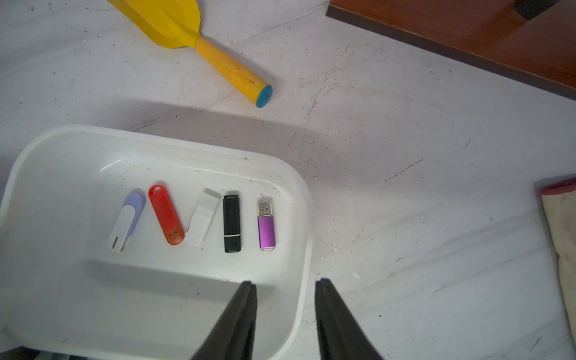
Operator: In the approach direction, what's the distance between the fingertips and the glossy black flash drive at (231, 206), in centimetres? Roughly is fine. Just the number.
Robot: 12
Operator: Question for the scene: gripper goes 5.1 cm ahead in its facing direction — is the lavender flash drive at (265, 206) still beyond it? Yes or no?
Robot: Yes
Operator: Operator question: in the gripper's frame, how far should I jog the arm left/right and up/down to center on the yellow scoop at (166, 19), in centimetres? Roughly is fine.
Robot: left 14, then up 14
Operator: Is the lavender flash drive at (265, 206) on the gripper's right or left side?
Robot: left
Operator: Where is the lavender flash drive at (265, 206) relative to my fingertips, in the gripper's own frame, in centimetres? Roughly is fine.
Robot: left 2, then down 4, then forward 13
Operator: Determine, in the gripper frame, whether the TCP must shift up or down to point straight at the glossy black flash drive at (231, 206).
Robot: down
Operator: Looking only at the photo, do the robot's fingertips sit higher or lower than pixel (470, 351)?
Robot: Higher
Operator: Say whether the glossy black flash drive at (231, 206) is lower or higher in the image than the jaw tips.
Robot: Higher
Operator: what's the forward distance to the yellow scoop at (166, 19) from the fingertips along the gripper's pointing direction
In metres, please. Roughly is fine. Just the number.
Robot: 0.22
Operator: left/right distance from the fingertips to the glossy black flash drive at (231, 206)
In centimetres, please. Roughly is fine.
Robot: left 6
